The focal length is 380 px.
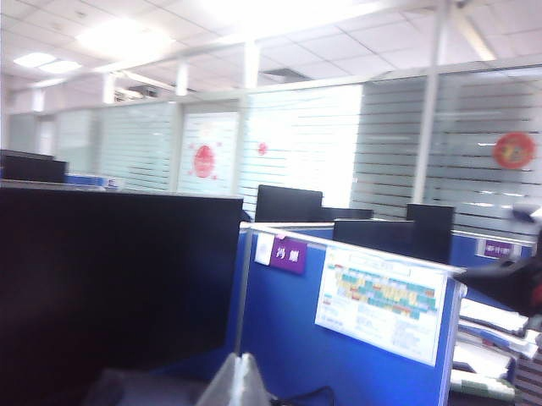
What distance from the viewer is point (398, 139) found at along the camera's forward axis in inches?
79.78

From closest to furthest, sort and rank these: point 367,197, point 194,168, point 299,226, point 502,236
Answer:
point 299,226 → point 502,236 → point 367,197 → point 194,168

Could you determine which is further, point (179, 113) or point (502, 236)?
point (179, 113)

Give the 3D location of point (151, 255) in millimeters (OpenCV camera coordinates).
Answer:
(-237, 95, 719)

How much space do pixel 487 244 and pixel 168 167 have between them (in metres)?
2.233

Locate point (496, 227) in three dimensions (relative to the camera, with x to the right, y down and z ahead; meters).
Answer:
(0.984, 0.104, 1.741)

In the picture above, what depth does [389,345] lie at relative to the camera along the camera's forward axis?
0.840m

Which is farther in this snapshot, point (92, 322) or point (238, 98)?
point (238, 98)

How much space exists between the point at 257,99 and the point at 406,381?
2.119 metres

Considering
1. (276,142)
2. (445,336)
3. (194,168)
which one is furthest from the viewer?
(194,168)

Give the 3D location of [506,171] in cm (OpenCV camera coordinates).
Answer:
(101.6, -14.6, 171.9)

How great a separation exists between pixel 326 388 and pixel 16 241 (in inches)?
28.79

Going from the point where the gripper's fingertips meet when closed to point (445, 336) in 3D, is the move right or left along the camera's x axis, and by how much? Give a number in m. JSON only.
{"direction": "right", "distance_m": 0.343}

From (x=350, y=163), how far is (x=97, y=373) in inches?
69.18

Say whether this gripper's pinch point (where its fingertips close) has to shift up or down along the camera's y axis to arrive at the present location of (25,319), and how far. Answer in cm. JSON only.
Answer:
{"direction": "down", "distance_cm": 13.5}

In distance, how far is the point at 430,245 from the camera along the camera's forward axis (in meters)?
1.679

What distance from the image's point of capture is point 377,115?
6.888ft

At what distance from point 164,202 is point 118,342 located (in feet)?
0.880

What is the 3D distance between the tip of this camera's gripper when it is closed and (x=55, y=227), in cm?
59.3

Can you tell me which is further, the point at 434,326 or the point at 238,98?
the point at 238,98

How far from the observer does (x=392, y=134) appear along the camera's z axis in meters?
2.046

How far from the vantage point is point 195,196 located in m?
0.771

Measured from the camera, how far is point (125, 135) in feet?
10.815

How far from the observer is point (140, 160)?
3.182m

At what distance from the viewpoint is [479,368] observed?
1.311 meters

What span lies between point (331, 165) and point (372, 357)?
150.7cm

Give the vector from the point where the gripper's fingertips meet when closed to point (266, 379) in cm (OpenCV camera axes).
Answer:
(-2.3, 43.7, 95.0)
